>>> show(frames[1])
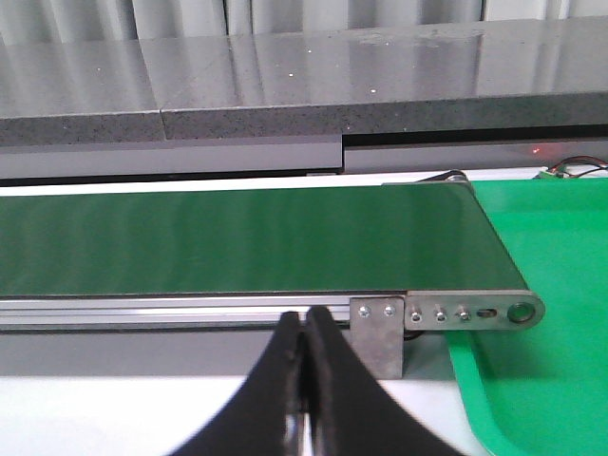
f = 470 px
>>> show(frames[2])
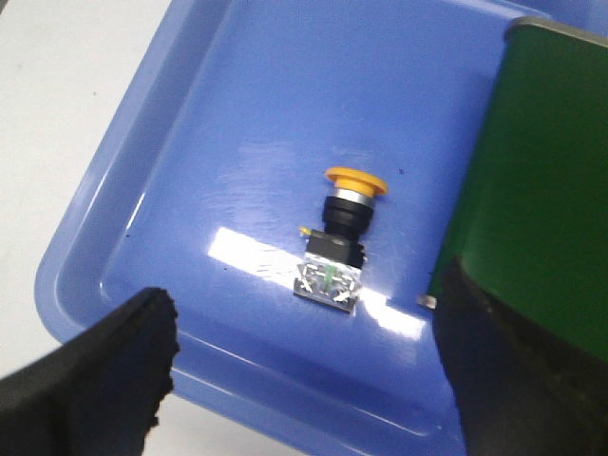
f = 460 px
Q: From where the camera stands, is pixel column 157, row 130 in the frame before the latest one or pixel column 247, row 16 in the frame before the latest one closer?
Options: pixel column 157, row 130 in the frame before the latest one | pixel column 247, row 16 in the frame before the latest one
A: pixel column 157, row 130 in the frame before the latest one
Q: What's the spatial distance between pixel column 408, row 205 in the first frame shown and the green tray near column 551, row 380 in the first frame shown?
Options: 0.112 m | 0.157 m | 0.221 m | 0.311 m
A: 0.157 m
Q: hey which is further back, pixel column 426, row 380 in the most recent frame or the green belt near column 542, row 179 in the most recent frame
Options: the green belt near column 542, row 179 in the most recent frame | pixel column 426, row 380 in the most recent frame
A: pixel column 426, row 380 in the most recent frame
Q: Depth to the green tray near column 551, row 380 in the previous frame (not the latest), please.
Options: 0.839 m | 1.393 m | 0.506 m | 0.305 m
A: 0.305 m
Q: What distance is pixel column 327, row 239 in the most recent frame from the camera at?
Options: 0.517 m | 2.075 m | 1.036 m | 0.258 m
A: 0.258 m
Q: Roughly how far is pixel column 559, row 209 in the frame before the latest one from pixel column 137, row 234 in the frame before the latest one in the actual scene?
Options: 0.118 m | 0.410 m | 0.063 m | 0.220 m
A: 0.410 m
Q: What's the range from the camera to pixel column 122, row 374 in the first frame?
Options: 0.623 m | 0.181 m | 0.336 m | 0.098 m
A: 0.336 m
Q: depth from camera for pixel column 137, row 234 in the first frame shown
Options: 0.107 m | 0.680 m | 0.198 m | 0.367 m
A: 0.367 m
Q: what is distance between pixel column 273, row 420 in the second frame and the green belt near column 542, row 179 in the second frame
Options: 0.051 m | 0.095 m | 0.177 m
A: 0.177 m
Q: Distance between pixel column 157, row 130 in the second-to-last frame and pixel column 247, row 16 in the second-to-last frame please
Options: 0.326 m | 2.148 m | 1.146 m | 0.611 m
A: 0.611 m
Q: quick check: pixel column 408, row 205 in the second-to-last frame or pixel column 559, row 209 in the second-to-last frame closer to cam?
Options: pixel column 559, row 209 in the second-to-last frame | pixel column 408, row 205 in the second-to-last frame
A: pixel column 408, row 205 in the second-to-last frame
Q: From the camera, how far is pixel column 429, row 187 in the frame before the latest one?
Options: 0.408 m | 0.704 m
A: 0.408 m
